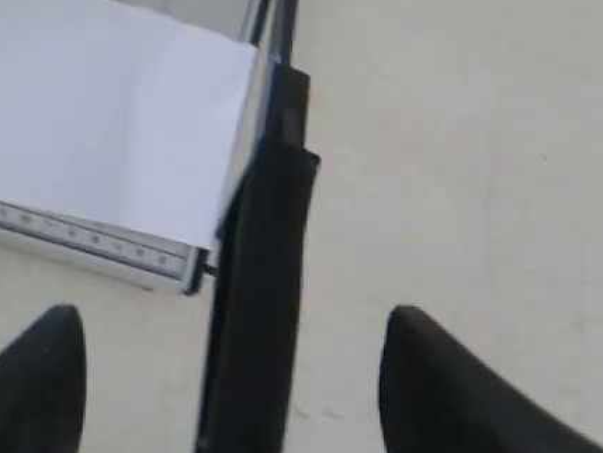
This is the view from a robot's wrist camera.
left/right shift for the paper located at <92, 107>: Left: 6.4 centimeters.
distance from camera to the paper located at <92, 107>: 31.8 centimeters.
